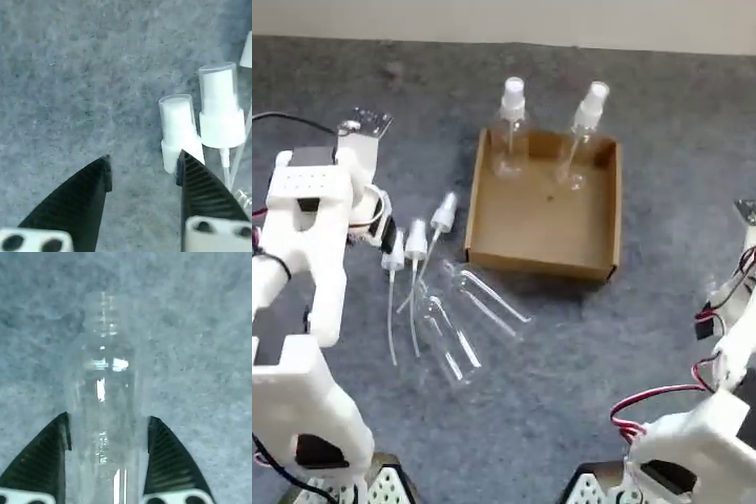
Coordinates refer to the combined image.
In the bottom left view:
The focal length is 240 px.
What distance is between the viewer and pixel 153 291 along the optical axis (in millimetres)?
111

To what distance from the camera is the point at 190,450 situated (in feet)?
0.494

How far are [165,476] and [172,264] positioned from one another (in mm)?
88

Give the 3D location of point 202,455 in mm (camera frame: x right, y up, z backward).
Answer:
(48, -49, -152)

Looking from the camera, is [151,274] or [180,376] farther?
[180,376]

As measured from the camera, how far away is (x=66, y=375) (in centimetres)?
12.8

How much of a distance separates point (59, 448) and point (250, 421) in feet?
0.359

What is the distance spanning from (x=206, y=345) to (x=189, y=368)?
1.4 centimetres

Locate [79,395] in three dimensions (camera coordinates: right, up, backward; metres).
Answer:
(-0.024, -0.009, -0.123)

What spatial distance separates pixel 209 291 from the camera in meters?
0.111

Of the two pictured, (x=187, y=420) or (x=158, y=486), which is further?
(x=187, y=420)

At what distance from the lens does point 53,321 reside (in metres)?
0.117

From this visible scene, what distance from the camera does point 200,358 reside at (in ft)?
0.411

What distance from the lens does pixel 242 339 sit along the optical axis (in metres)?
0.121

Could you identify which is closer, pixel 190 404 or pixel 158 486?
pixel 158 486

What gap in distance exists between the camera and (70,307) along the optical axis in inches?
4.49

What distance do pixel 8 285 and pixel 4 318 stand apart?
0.016 metres

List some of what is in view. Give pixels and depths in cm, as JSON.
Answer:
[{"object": "bottle", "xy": [105, 357], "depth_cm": 11.5}]
